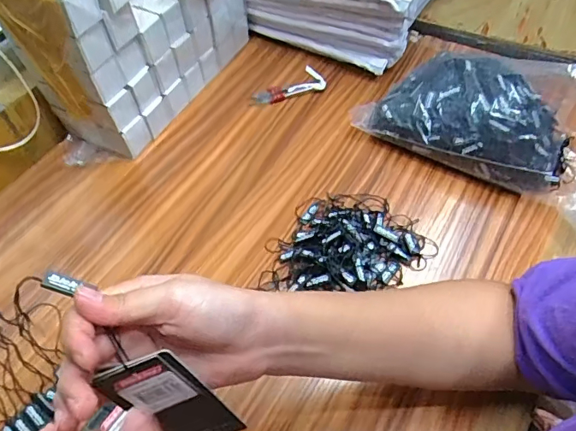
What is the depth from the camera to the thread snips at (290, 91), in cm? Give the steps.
Edges: (252, 99), (326, 80)
True span parallel to the image plane ~ 10.5 cm
Span in pixels = sqrt((326 - 252)**2 + (99 - 80)**2) = 76 px
Focal length ~ 480 px
Distance = focal length * true span / span in pixels = 480 * 10.5 / 76 = 66.3 cm
